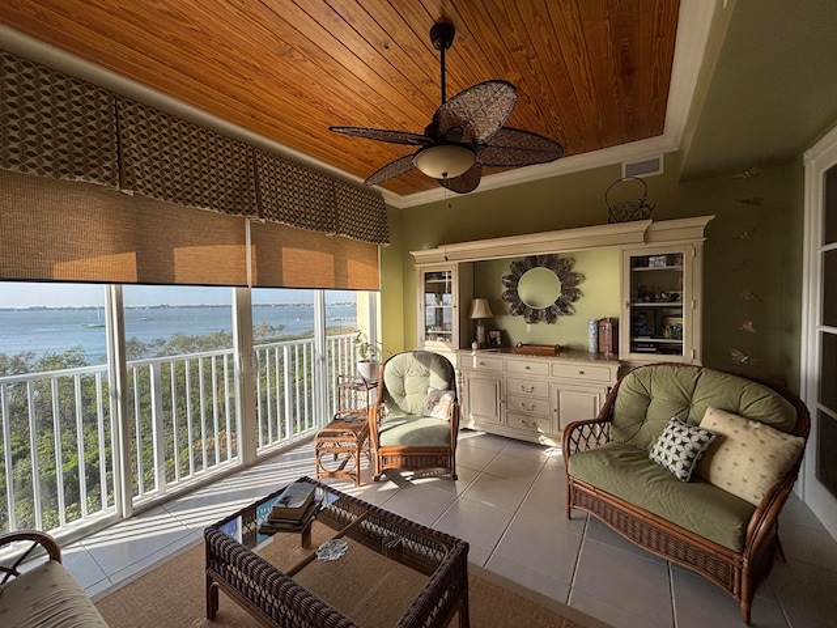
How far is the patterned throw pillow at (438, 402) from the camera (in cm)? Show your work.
Edge pixels: (441, 390), (435, 418)
True size ≈ 25.4 cm
Apparent size = sqrt((441 - 435)^2 + (418 - 390)^2) = 29 px
Focal length ≈ 340 px
Depth = focal length * true size / apparent size = 340 * 25.4 / 29 = 297.8 cm
